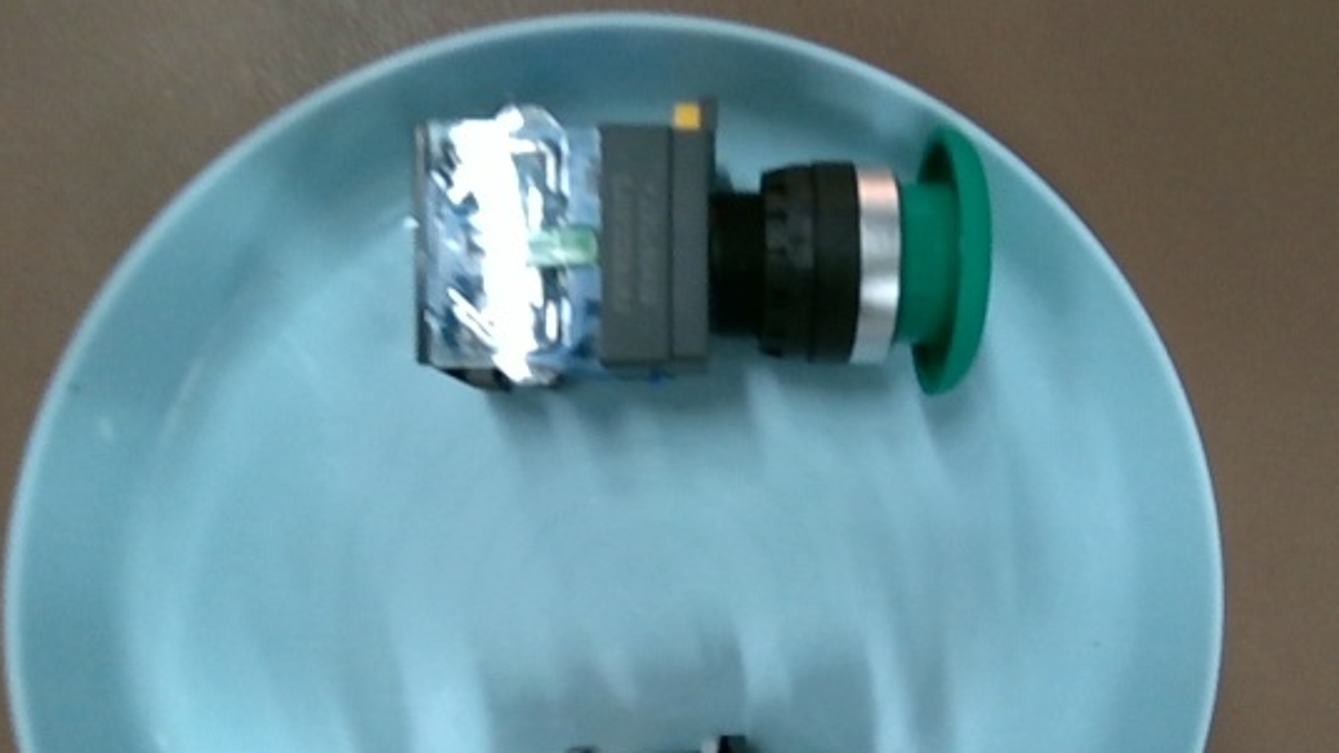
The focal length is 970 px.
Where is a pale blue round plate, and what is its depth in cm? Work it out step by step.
Location: (205, 634)
Opposite edges: (8, 549), (1220, 549)
Apparent size = 1220 - 8 = 1212 px
Physical size: about 18.3 cm
Depth = focal length * physical size / apparent size = 970 * 18.3 / 1212 = 14.6 cm
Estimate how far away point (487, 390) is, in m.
0.160
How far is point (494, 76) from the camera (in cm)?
14.1
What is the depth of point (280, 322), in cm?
15.4
